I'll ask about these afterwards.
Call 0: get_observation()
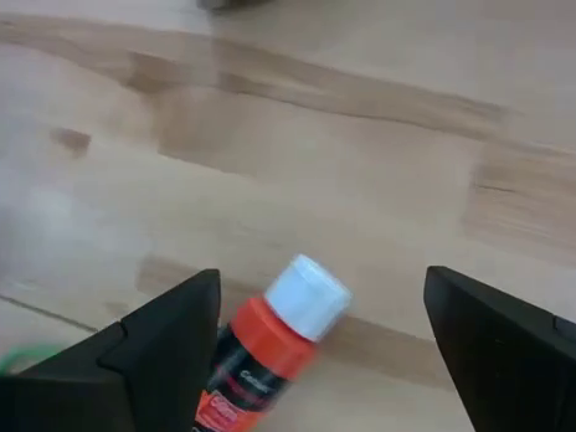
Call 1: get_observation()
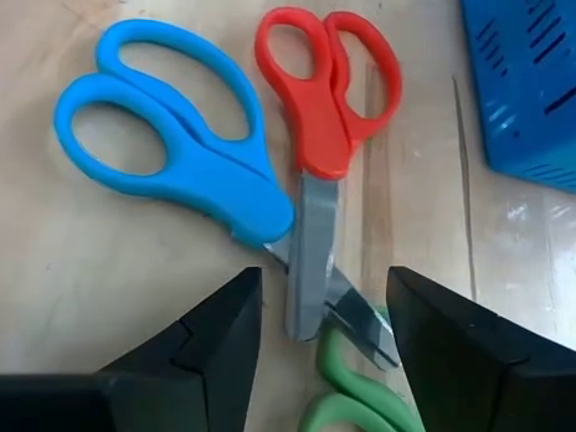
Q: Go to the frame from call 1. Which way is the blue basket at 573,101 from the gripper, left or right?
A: right
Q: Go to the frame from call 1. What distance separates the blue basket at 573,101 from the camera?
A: 12.2cm
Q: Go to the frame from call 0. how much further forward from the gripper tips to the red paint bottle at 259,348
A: 2.6cm
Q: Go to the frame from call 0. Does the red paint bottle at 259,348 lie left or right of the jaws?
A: left
